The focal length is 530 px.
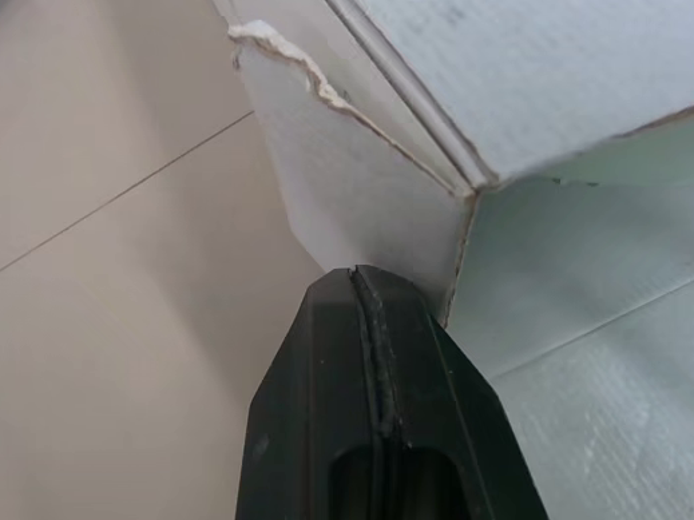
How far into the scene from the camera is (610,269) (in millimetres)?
144

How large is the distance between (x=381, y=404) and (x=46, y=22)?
263mm

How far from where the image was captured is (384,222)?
0.083m

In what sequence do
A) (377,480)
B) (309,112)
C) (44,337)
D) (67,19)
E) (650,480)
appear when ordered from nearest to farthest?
(377,480) → (309,112) → (650,480) → (44,337) → (67,19)

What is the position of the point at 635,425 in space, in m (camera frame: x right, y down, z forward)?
(0.070, 0.040, 0.129)

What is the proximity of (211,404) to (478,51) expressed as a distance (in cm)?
11.3

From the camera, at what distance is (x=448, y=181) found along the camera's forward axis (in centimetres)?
6.4

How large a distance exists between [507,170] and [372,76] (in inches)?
0.98

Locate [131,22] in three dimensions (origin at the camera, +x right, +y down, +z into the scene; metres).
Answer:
(-0.098, -0.108, 0.230)

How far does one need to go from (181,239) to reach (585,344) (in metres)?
0.123

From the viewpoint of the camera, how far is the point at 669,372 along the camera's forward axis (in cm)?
13.5

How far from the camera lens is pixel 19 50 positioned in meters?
0.230

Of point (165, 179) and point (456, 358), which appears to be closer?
point (456, 358)

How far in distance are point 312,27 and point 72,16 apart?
0.210m

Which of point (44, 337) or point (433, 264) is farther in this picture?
point (44, 337)

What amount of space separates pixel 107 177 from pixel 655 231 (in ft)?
0.583

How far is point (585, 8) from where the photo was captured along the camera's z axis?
0.073 meters

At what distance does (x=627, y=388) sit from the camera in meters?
0.133

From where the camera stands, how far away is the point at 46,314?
160 mm

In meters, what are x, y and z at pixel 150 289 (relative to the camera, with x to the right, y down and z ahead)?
(-0.061, 0.009, 0.161)

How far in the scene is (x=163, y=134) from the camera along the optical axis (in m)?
0.194

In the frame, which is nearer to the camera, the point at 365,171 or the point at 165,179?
the point at 365,171

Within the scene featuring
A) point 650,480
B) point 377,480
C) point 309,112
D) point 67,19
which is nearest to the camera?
point 377,480
